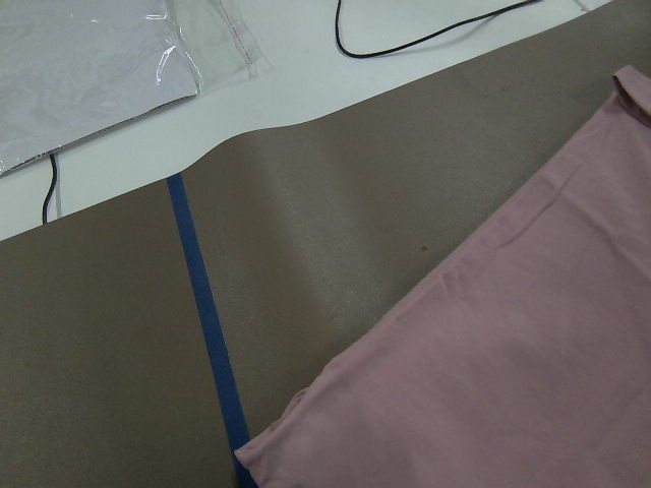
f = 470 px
<question>Which one is more distant from the lens: the point at (176, 455) or the point at (134, 125)?</question>
<answer>The point at (134, 125)</answer>
<question>How much distance separates the camera from the point at (153, 303) in cm?</question>
<answer>26.4 centimetres</answer>
<question>From the camera, how far is the point at (486, 380) in cm?</question>
<answer>21.7 centimetres</answer>
